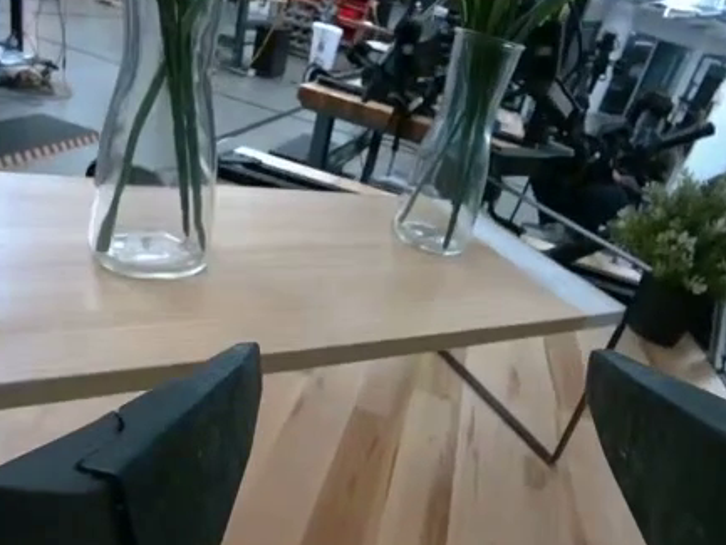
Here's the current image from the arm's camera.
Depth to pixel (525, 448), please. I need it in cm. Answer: Around 45.3 centimeters.
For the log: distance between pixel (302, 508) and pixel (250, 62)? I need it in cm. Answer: Roughly 515.5 centimeters.
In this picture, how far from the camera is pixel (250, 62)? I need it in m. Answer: 4.977 meters from the camera.
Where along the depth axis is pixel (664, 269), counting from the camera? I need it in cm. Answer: The depth is 62.6 centimeters.
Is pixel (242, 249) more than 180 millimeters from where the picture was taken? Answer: yes
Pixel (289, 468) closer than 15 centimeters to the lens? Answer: no
